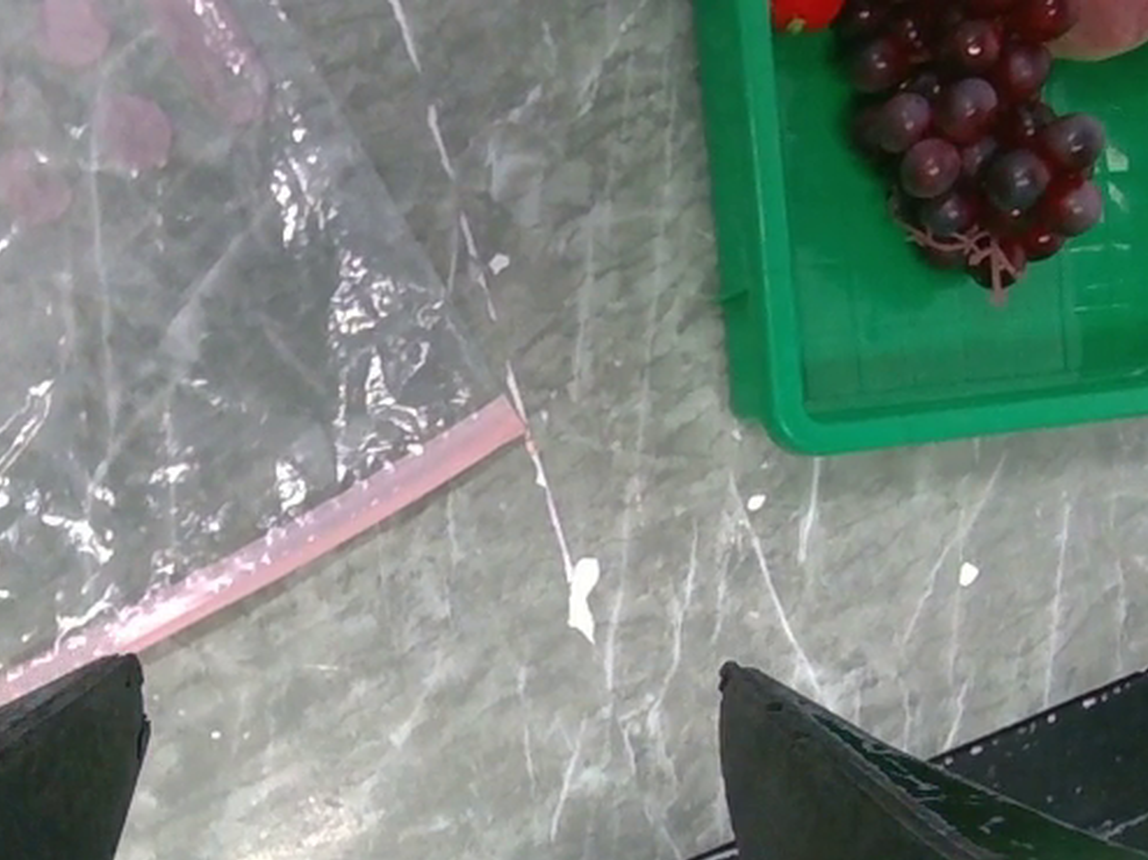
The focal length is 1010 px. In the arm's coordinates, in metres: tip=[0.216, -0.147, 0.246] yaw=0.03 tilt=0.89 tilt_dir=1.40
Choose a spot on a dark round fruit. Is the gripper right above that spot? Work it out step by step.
Dark round fruit: pixel (930, 163)
Going straight down, the gripper lands at: (306, 595)
Gap right in the image ≈ 0.217 m
Gap up in the image ≈ 0.160 m
Image right, in the arm's axes = (cos(yaw), sin(yaw)) = (cos(0.03), sin(0.03)) = (1.000, 0.030)
Image up, in the arm's axes = (-sin(yaw), cos(yaw)) = (-0.030, 1.000)
Move = gap right × image right + gap up × image up = 0.217 × (1.000, 0.030) + 0.160 × (-0.030, 1.000) = (0.212, 0.167) m
Goal = tip + move = (0.216, -0.147) + (0.212, 0.167) = (0.428, 0.020) m
Distance to move = √(0.212² + 0.167²) = 0.270 m
Lined up (within 0.02 m)? 0.270 ≥ 0.02, so no
